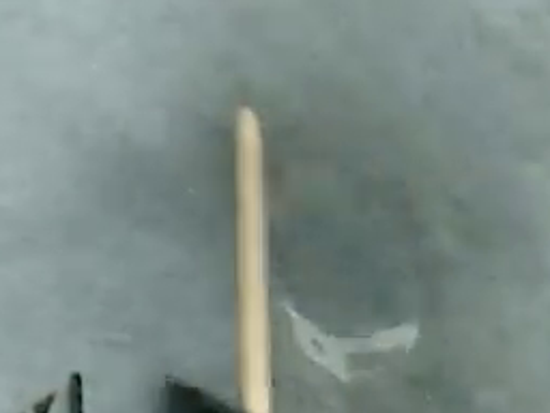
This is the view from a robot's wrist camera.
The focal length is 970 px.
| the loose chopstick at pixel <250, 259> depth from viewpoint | 209 mm |
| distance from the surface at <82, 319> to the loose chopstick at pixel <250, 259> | 38 mm |
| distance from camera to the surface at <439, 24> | 223 mm |
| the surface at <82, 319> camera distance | 205 mm |
